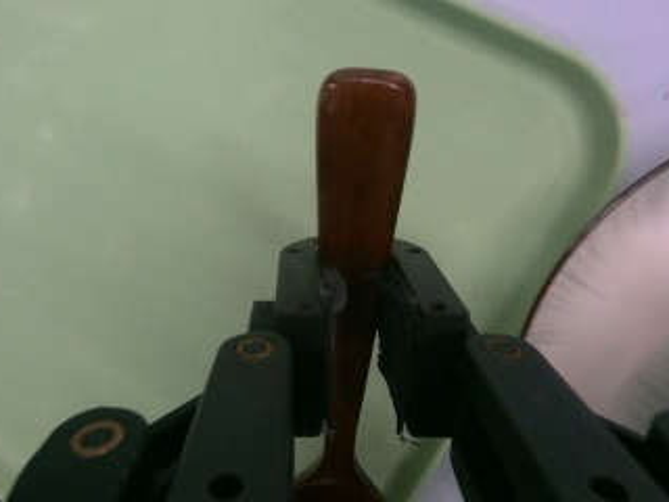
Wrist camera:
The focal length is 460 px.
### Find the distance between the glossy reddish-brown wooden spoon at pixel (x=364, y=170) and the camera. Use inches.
approximately 3.3 in

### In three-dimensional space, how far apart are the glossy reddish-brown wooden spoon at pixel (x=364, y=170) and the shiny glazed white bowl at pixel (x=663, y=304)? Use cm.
approximately 13.2 cm

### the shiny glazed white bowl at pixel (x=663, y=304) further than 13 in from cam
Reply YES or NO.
NO

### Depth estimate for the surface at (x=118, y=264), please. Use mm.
approximately 188 mm

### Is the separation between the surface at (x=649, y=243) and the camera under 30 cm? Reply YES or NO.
YES

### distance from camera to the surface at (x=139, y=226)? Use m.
approximately 0.185 m

